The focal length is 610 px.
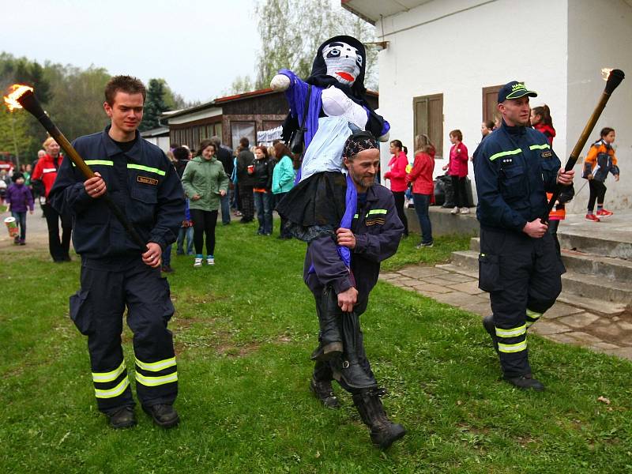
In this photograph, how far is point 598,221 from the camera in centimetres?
943

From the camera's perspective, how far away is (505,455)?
3.53 metres

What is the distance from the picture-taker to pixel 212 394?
4.48 meters

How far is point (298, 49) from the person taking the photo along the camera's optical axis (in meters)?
39.7

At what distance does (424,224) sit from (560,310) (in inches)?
172

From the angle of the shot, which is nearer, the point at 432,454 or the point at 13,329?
the point at 432,454

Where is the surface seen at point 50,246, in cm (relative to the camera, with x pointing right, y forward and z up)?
(-454, 1045, -17)

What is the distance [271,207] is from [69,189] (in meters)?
9.49

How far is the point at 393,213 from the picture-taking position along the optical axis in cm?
388

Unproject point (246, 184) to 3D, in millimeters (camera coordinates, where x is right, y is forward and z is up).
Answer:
(-1604, 14148, 1219)

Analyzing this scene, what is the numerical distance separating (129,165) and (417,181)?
24.6 ft

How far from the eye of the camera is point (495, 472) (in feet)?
11.0

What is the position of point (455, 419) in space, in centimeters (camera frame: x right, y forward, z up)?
(91, 400, -120)

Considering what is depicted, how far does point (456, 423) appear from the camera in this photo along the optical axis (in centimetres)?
397

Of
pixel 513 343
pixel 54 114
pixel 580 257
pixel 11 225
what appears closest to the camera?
pixel 513 343

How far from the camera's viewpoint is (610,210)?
34.9 ft

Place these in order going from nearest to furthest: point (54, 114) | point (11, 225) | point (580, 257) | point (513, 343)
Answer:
point (513, 343) < point (580, 257) < point (11, 225) < point (54, 114)

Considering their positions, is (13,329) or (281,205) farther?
(13,329)

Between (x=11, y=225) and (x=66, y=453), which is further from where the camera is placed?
(x=11, y=225)

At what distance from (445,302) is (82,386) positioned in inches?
165

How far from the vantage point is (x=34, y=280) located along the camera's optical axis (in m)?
8.94

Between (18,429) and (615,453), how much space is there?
3.73m

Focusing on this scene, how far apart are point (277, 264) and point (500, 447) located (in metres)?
6.31
